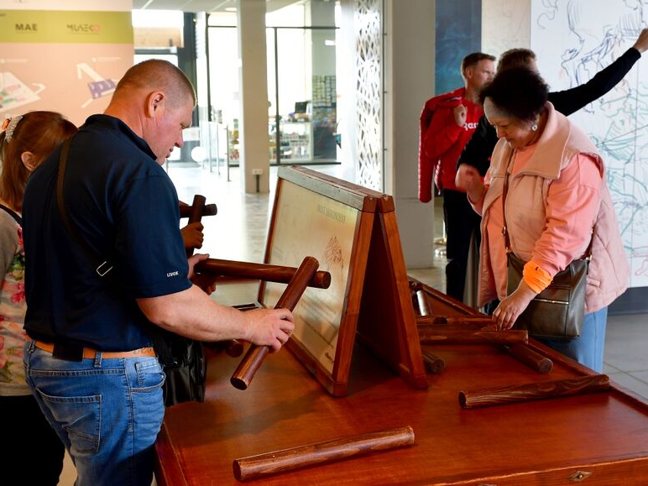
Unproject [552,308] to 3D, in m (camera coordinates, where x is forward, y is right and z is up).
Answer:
(2.26, 0.65, -0.19)

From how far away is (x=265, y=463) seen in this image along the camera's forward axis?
4.42 ft

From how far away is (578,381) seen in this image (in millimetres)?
1713

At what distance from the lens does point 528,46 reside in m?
4.82

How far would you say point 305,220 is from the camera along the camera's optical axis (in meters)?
2.09

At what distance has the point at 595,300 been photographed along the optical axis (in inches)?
93.4

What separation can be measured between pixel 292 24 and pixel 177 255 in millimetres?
16690

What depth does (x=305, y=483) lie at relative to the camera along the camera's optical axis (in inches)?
52.4

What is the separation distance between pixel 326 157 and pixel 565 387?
54.2 ft

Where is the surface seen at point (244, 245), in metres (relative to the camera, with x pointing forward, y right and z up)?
(8.48, -0.84, -0.03)

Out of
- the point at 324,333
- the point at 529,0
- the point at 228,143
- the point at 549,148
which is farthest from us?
the point at 228,143

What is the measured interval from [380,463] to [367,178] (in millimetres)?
6245

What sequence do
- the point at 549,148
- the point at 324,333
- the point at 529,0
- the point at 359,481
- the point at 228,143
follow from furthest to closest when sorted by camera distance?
the point at 228,143 → the point at 529,0 → the point at 549,148 → the point at 324,333 → the point at 359,481

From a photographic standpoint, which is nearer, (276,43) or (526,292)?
(526,292)

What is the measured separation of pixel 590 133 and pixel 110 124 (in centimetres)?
416

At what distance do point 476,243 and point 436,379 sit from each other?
2583 millimetres

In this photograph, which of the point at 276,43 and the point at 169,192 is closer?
the point at 169,192

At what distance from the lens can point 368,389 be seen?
1.76 metres

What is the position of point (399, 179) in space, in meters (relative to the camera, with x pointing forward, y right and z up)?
(6.83, 0.65, 0.55)

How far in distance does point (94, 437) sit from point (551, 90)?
403cm

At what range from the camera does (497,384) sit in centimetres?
178

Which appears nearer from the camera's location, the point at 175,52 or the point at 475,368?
the point at 475,368

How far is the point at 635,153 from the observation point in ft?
16.9
